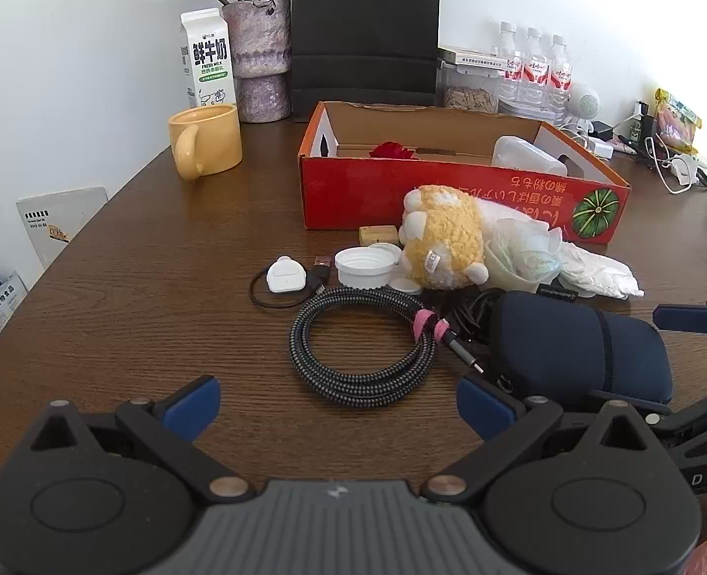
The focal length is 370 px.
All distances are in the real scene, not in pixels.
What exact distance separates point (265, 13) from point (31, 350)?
0.595 metres

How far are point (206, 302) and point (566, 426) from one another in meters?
0.243

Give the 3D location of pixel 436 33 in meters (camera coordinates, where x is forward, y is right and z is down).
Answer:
(0.513, 0.146, -0.429)

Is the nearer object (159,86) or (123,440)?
(123,440)

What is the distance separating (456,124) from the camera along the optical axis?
0.471 metres

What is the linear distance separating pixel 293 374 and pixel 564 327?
16.1 centimetres

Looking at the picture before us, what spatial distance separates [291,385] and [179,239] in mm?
201

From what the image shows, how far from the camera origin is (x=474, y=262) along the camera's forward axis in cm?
22.4

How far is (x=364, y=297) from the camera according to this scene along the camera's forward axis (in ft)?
0.808

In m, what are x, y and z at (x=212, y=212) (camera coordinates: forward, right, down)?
(0.363, -0.147, -0.079)

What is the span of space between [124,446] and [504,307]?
0.195m

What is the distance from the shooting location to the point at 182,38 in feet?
1.536

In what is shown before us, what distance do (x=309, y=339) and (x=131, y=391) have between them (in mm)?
121

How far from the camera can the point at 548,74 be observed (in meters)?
0.599

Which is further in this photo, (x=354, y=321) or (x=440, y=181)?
(x=440, y=181)

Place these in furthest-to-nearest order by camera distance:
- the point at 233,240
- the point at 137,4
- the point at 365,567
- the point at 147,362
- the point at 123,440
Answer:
the point at 137,4 > the point at 233,240 > the point at 147,362 > the point at 123,440 > the point at 365,567

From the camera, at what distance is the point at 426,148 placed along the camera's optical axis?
496 millimetres

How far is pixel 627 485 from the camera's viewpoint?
0.048 meters

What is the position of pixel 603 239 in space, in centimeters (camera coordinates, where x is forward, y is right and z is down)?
(32.9, 26.7, -5.1)

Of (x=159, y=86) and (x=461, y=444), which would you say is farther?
(x=159, y=86)

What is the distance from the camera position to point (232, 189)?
1.326 feet

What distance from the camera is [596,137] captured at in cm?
66.4

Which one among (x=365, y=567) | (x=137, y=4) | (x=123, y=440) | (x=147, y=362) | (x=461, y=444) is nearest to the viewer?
(x=365, y=567)
